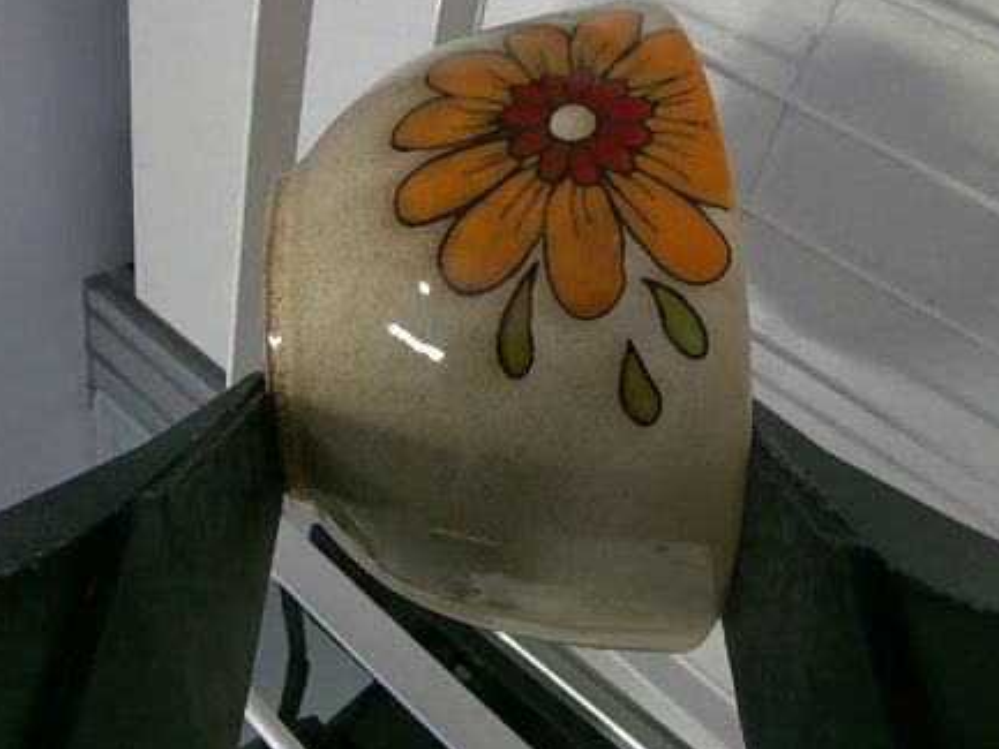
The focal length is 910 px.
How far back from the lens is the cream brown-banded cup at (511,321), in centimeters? 11.2 centimeters
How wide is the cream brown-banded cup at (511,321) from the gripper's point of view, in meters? 0.063 meters
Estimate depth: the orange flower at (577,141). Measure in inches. 4.7 inches
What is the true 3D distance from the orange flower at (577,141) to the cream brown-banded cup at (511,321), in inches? 1.0 inches
